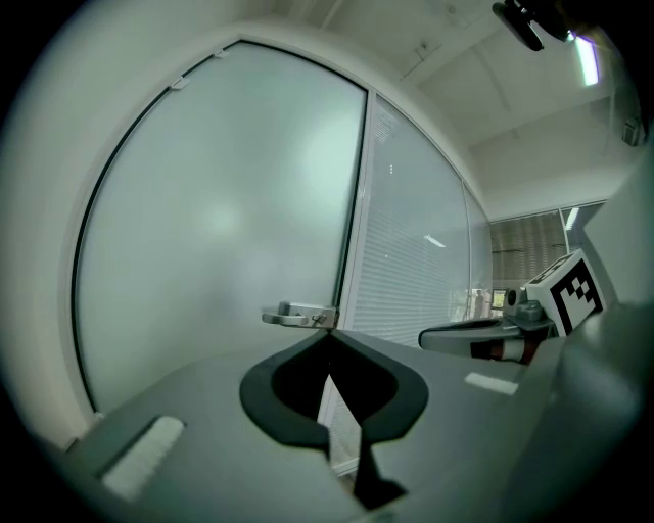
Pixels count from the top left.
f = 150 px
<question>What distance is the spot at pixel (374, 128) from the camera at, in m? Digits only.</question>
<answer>0.588</answer>
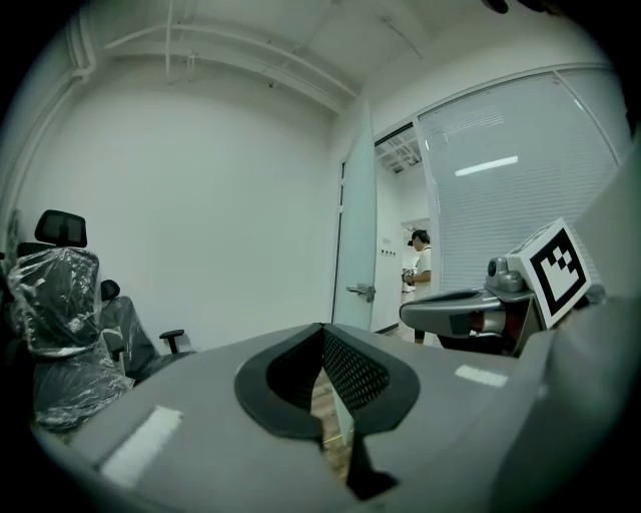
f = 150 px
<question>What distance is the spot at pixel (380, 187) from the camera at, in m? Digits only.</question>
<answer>2.419</answer>
